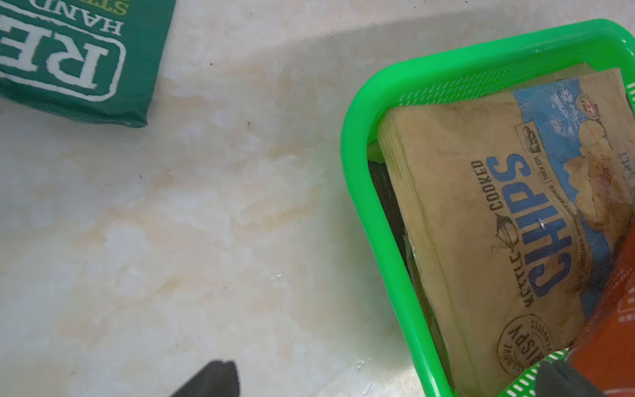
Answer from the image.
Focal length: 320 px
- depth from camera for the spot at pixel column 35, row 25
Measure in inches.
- 9.9in
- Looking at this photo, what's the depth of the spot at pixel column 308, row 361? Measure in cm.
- 26.8cm
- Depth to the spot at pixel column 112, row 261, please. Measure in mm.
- 253mm
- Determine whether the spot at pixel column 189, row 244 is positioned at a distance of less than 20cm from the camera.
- no
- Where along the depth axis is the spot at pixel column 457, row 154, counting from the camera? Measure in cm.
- 22.6cm
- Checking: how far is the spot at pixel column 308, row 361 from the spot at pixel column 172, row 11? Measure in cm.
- 28.5cm
